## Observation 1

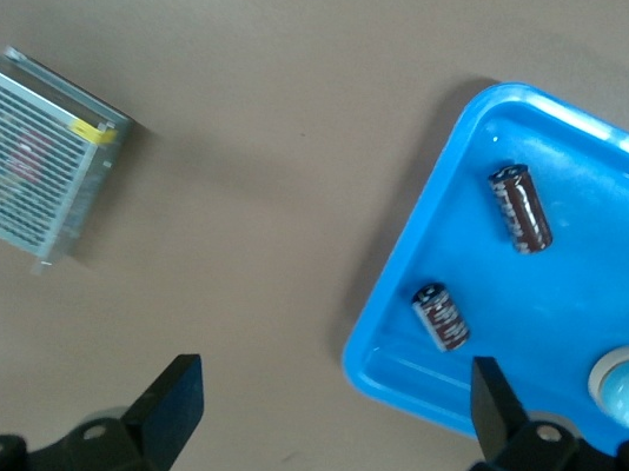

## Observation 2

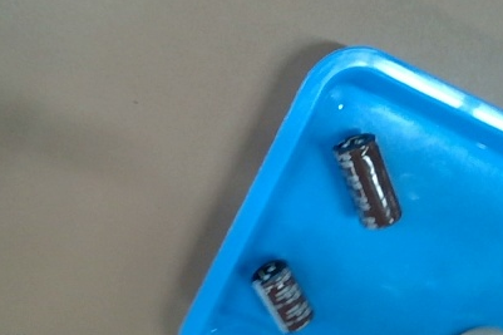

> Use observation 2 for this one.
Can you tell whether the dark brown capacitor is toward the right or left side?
Right
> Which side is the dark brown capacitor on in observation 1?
Right
